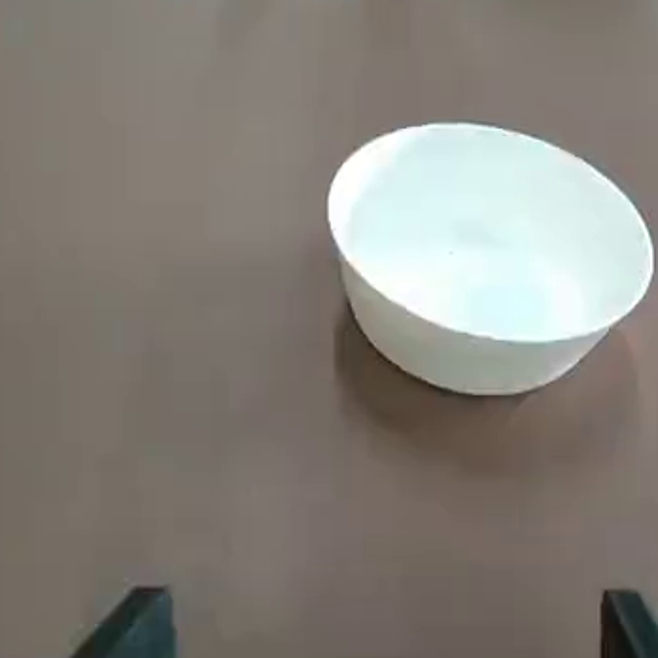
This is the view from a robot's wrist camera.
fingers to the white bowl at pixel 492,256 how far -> 19.3 cm
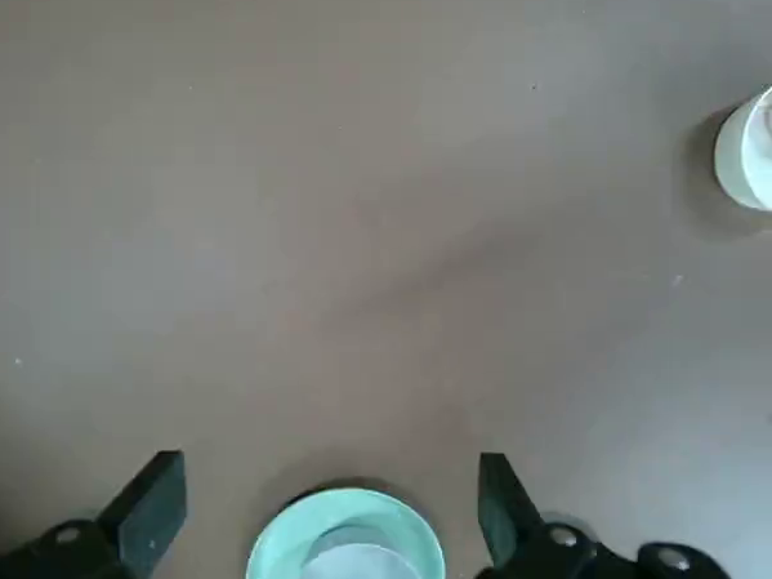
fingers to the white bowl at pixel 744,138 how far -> 44.6 cm
